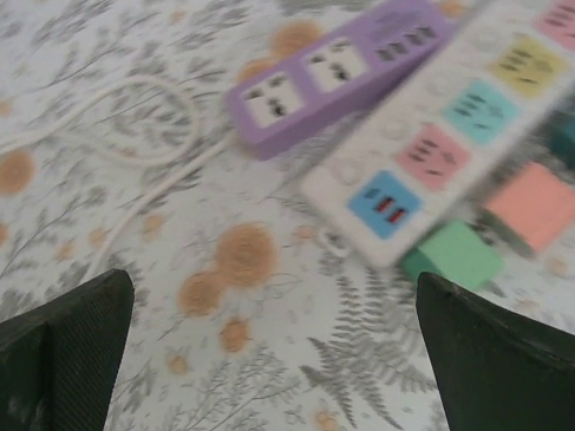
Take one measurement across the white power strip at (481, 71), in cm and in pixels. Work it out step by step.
True span ≈ 7.8 cm
Opposite edges: (451, 40), (534, 127)
Span in the image = √((534 − 451)² + (127 − 40)²) = 120 px
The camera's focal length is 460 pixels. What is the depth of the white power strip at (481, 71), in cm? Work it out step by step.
Distance from the camera = focal length × true span / span in the image = 460 × 7.8 / 120 = 29.9 cm
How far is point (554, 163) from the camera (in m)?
0.300
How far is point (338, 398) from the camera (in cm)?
29.4
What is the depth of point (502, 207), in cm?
27.5
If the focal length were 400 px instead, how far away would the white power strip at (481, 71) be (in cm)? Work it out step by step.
Distance from the camera = focal length × true span / span in the image = 400 × 7.8 / 120 = 26.0 cm
